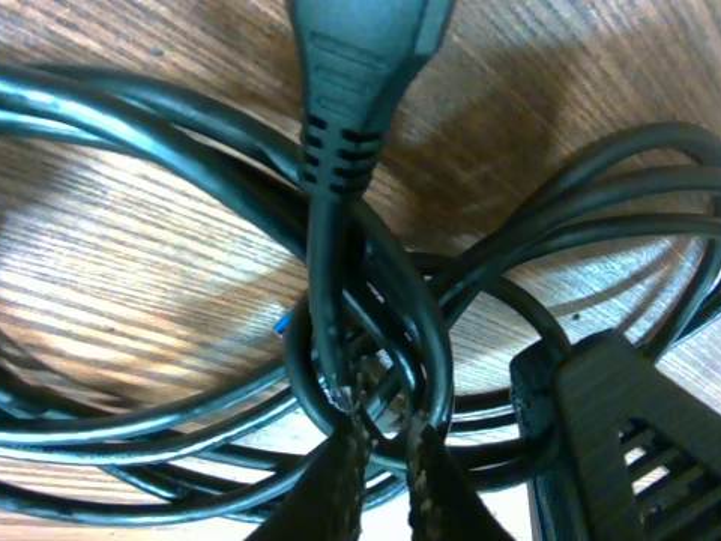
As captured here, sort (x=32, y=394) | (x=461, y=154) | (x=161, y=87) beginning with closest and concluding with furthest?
(x=161, y=87) → (x=461, y=154) → (x=32, y=394)

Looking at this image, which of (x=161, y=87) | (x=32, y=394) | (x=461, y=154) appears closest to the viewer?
(x=161, y=87)

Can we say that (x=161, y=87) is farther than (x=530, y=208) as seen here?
No

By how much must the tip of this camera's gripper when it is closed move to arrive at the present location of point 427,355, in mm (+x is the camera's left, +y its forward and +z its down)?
(-9, 10, -16)

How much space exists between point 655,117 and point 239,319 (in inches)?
4.25

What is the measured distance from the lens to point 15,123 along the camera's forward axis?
74 mm

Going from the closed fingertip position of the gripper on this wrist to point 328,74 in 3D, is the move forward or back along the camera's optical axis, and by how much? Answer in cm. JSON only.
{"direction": "back", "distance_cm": 3.3}

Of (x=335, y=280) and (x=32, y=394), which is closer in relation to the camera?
(x=335, y=280)

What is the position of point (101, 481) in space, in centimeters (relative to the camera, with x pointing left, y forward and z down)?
(8.4, 16.3, 6.9)

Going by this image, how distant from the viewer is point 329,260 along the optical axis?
0.289 feet

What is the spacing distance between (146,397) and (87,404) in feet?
0.05

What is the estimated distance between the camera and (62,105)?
72 millimetres

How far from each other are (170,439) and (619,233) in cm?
12.9

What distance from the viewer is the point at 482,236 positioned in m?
0.12

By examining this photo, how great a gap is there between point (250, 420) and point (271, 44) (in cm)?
9.4

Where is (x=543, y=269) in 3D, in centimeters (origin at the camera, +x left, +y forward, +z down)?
(-5.1, 13.4, 0.0)

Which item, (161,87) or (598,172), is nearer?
(161,87)

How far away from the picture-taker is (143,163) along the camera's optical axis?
0.09 m

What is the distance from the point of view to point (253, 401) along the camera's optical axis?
13.9cm

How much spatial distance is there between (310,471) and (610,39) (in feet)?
0.31

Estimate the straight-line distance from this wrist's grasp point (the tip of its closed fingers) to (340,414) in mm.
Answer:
21

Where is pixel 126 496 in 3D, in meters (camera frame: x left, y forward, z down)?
(0.081, 0.174, 0.079)

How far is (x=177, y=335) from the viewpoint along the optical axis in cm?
12.1

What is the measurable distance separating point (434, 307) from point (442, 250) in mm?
23

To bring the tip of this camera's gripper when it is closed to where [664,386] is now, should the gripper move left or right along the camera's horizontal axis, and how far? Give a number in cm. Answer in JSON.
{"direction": "right", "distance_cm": 5.6}

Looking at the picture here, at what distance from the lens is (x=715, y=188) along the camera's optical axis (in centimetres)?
11.0

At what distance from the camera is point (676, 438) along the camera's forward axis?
0.09m
